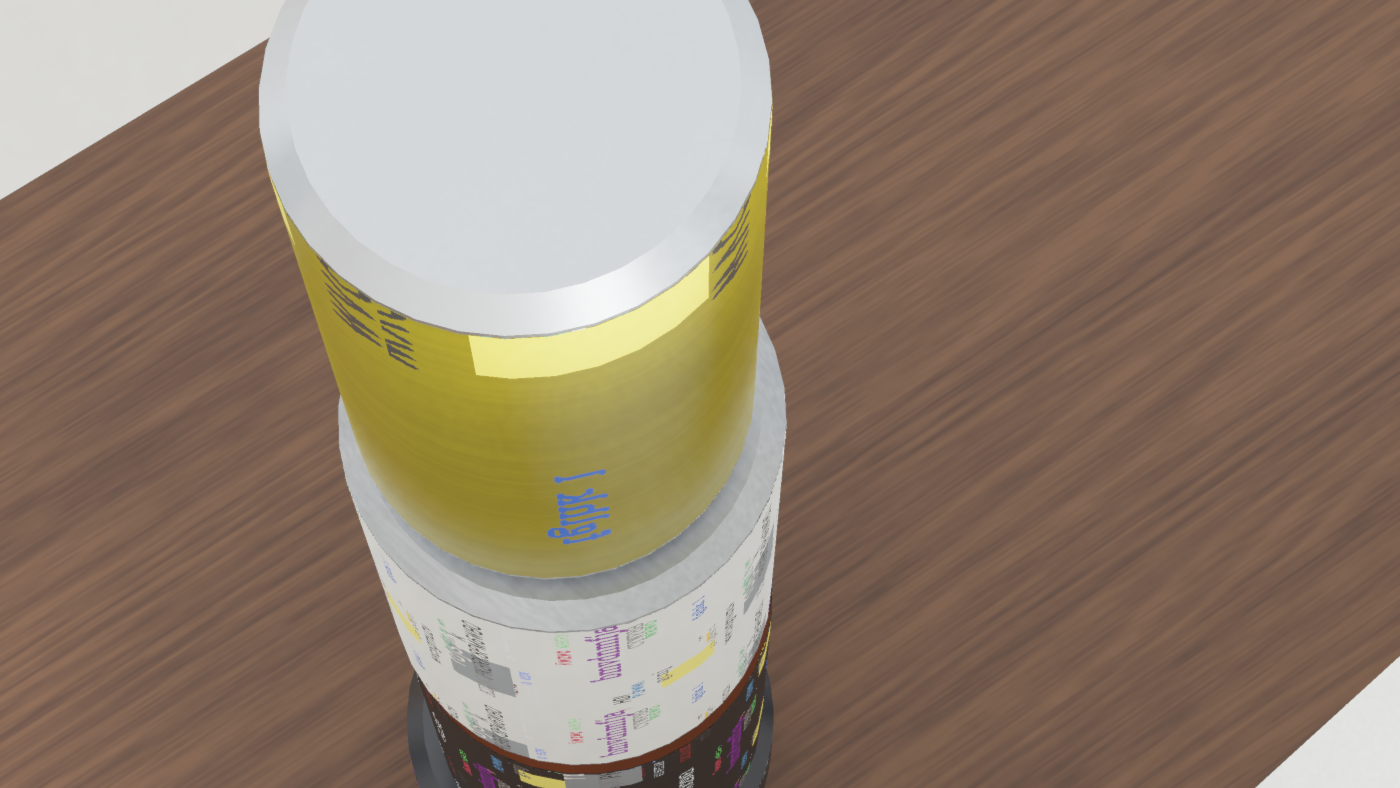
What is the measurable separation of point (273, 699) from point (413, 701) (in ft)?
0.16

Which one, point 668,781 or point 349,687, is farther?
point 349,687

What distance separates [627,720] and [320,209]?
0.20 meters

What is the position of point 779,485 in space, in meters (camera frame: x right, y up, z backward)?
(0.013, -0.015, -0.528)

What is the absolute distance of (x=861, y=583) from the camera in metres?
0.77

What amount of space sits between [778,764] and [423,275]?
1.252 ft

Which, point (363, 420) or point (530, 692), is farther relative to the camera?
point (530, 692)

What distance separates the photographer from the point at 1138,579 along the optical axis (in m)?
0.77

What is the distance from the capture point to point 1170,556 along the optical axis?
2.531 ft

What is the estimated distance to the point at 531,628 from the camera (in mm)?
506

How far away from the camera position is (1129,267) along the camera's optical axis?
0.80 m

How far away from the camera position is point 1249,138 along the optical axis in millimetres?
808

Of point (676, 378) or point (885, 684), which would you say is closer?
point (676, 378)

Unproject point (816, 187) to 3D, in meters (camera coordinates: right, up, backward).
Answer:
(0.030, 0.053, -0.803)

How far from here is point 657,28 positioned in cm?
40.2

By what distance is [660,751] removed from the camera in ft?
2.00

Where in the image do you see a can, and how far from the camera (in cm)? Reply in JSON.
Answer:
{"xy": [530, 257], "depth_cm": 39.2}

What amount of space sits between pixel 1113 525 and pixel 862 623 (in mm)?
67
